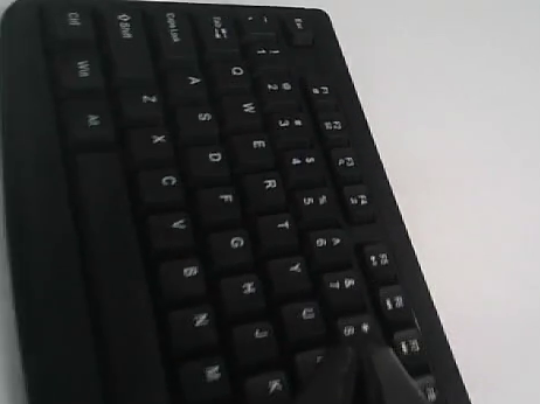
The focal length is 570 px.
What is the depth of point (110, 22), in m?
0.233
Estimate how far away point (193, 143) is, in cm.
22.5
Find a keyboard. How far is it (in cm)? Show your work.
Location: (207, 232)
Edge pixels: (14, 292), (387, 180)
Span in pixels = √((387 - 14)² + (292 - 180)²) = 389 px
True span ≈ 14.5 cm
Depth = focal length · true span / span in pixels = 570 · 14.5 / 389 = 21.2 cm
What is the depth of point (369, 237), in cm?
23.5
